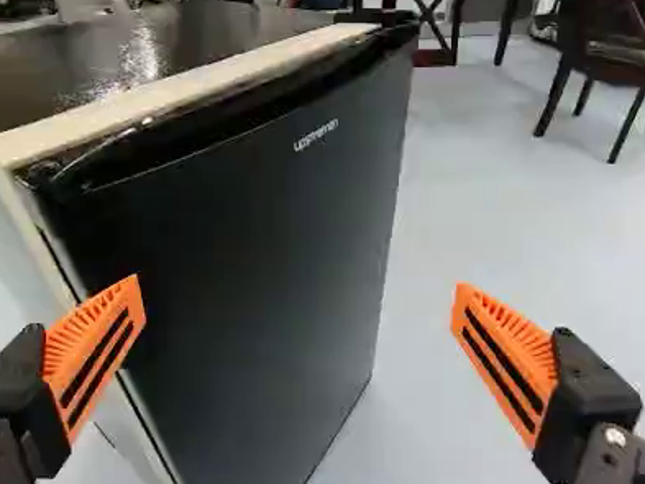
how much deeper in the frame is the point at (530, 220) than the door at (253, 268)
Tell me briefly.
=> That's about 1.11 m.
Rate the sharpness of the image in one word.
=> Soft
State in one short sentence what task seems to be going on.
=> The open gripper seems to be approaching the black appliance, perhaps to open its door.
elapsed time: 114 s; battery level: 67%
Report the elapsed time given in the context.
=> 114 s
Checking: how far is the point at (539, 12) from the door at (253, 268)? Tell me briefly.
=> That's roughly 4.53 m.
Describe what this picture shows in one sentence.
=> A gripper with two orange fingers is in front of a small black fridge-like appliance on a pale floor, with dark chairs in the background.
